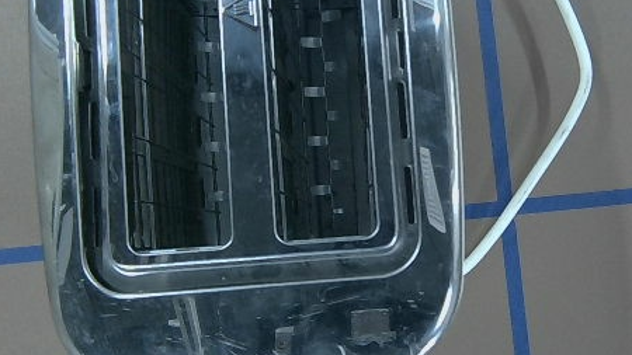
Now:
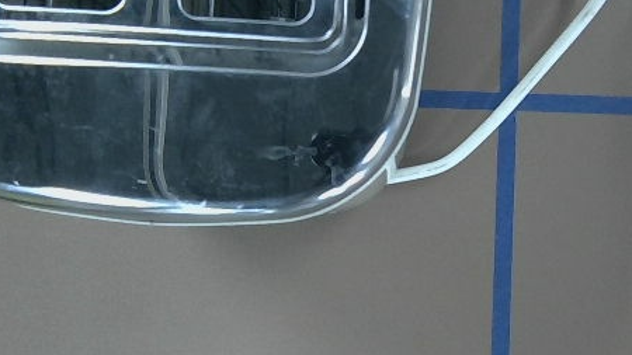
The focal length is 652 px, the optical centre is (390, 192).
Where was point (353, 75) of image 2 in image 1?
[416, 271]
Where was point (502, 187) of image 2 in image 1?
[511, 282]
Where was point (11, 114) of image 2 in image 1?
[155, 338]
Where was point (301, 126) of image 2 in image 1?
[381, 317]
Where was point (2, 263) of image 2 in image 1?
out of view
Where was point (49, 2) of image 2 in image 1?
[154, 228]
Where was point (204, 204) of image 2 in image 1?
out of view
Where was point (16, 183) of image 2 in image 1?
out of view
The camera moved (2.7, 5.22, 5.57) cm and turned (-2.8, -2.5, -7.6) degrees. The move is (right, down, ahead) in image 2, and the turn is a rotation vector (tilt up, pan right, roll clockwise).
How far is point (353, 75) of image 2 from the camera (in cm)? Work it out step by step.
Same point in image 1: (416, 271)
Lens distortion: small
Without the rotation = (416, 271) rotated by (2.8, 2.5, 7.6) degrees = (436, 244)
Disparity in y = 244 - 75 = 169 px
Pixels from centre = 244 - 192 = 52 px
Depth = (focal length * move down - pixels from centre * move ahead) / disparity = (652 * 5.22 - 52 * 5.57) / 169 = (3403.44 - 289.64) / 169 = 3113.8 / 169 = 18.4 cm
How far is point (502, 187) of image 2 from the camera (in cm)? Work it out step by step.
Same point in image 1: (511, 282)
Lens distortion: small
Without the rotation = (511, 282) rotated by (2.8, 2.5, 7.6) degrees = (529, 268)
Disparity in y = 268 - 187 = 81 px
Pixels from centre = 268 - 192 = 76 px
Depth = (focal length * move down - pixels from centre * move ahead) / disparity = (652 * 5.22 - 76 * 5.57) / 81 = (3403.44 - 423.32) / 81 = 2980.12 / 81 = 36.8 cm
